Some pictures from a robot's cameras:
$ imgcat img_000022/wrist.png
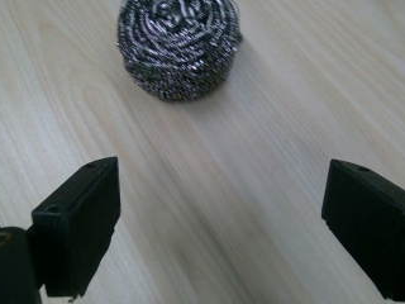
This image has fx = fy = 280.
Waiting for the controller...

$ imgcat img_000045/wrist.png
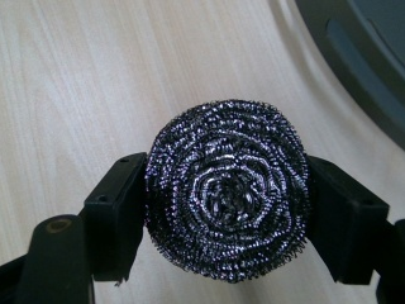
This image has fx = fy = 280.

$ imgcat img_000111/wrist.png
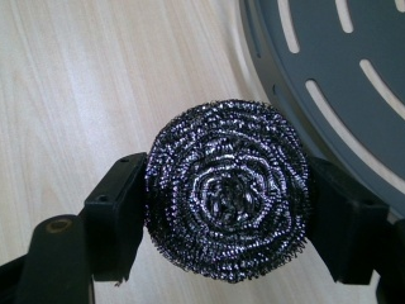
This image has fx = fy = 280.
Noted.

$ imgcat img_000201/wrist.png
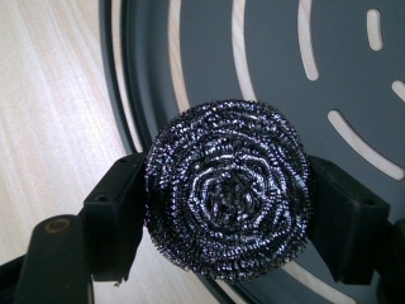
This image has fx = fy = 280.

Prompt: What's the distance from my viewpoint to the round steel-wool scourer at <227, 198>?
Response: Approximately 7.0 cm.

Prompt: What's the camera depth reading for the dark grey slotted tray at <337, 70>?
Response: Approximately 16.8 cm.

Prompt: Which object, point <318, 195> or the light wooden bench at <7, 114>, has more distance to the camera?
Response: The light wooden bench at <7, 114>.

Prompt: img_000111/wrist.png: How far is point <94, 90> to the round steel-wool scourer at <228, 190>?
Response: Approximately 15.8 cm.

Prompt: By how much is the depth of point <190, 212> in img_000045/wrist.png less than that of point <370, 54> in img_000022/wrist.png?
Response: 9.3 cm.

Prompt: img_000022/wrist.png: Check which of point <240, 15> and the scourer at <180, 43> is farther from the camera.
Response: Point <240, 15>.

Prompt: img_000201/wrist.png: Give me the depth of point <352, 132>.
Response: Approximately 16.6 cm.

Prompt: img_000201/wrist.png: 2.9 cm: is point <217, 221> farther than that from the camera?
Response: Yes.

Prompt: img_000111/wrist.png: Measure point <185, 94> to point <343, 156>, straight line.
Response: Approximately 11.5 cm.

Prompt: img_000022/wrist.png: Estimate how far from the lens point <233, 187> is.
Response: Approximately 14.3 cm.

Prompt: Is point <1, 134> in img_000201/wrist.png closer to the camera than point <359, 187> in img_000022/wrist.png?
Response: No.

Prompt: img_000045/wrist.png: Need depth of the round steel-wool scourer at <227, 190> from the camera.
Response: Approximately 7.1 cm.

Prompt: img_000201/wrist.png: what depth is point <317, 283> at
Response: Approximately 16.5 cm.

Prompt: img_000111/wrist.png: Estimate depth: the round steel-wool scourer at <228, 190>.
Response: Approximately 7.1 cm.

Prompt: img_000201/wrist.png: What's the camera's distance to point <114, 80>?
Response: Approximately 17.4 cm.

